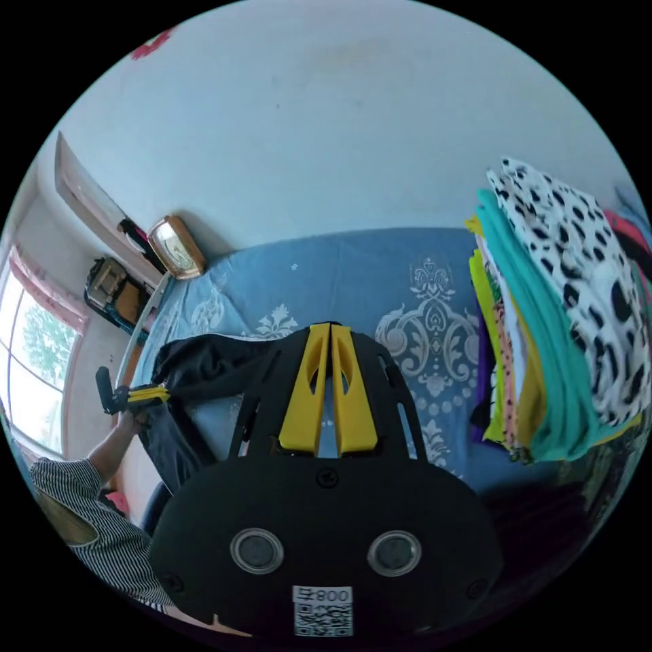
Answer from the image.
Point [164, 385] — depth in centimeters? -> 50.2 cm
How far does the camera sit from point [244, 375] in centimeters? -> 38.4 cm
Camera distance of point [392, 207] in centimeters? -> 38.3 cm
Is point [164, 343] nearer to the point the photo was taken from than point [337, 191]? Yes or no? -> no
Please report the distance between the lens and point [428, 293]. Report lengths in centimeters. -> 33.0 cm
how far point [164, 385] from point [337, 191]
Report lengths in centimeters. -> 80.4 cm
